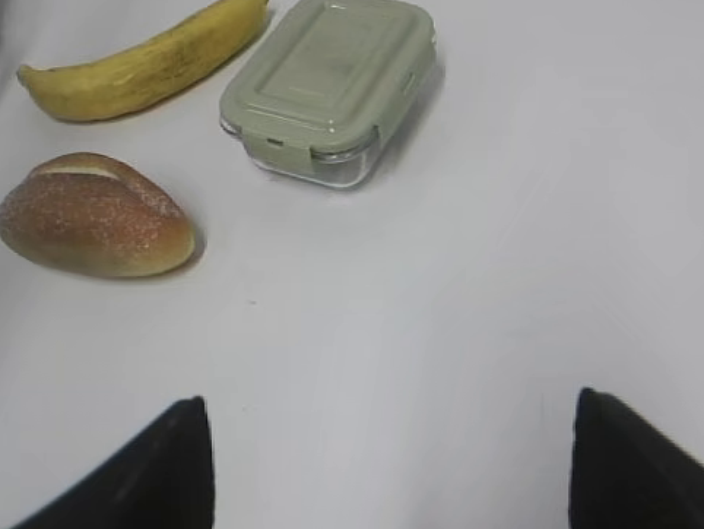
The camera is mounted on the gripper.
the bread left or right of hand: left
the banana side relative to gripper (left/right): left
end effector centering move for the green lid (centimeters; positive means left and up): 2, 2
